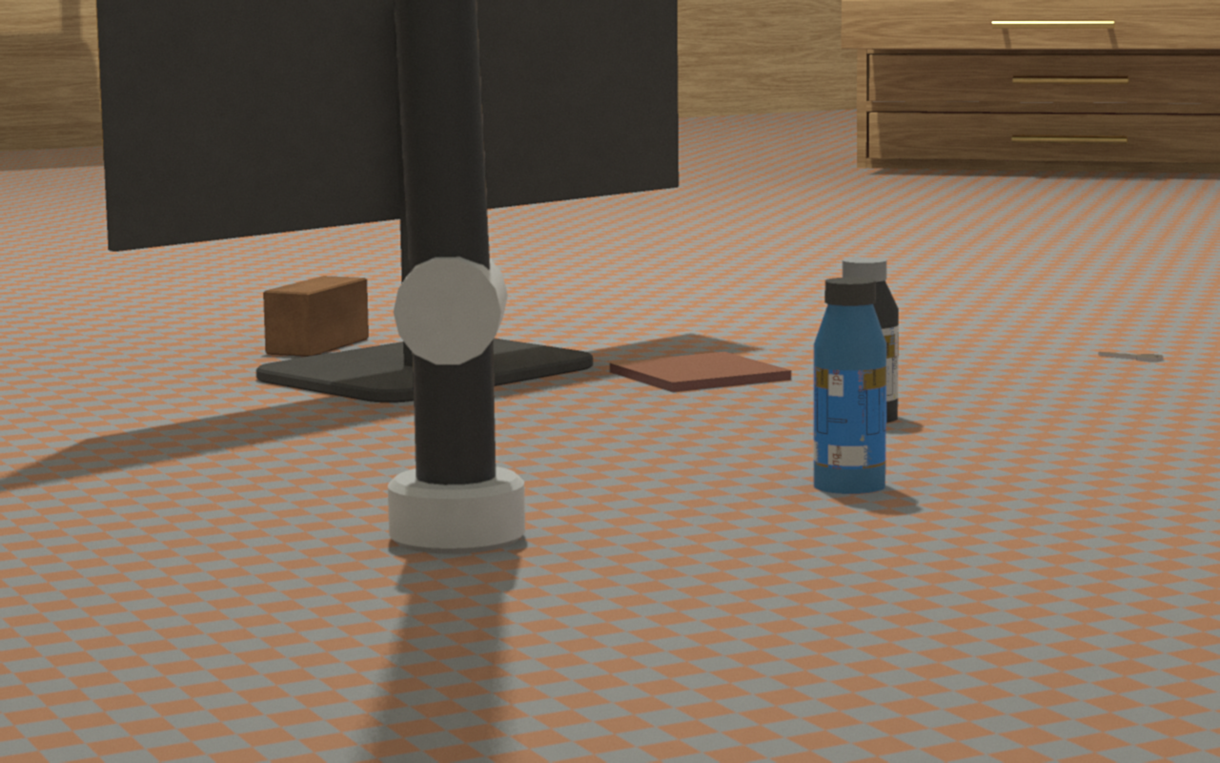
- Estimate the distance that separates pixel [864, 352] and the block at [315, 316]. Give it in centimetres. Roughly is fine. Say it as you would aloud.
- sixty-six centimetres
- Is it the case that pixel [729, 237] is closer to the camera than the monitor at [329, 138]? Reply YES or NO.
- NO
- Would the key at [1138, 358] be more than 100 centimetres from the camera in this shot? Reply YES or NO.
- YES
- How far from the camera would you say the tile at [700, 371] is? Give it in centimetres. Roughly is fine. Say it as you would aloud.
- one hundred eighty-seven centimetres
